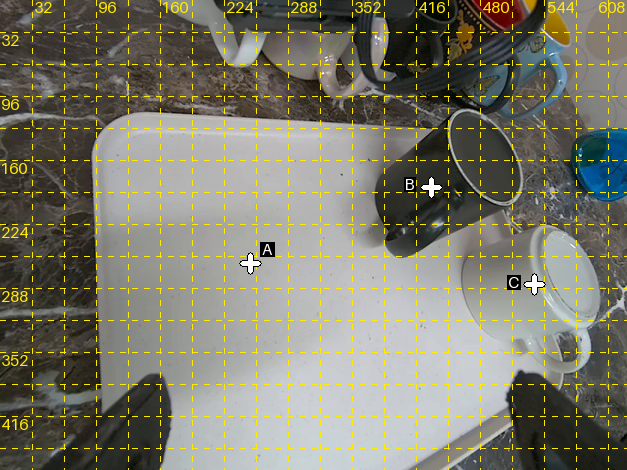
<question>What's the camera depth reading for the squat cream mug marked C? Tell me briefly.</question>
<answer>The squat cream mug marked C lies at roughly 10.9 in from the camera.</answer>
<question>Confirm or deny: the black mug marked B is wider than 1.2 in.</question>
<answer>Yes</answer>
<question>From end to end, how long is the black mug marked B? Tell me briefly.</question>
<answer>Along its longest axis, the black mug marked B measures 4.9 in.</answer>
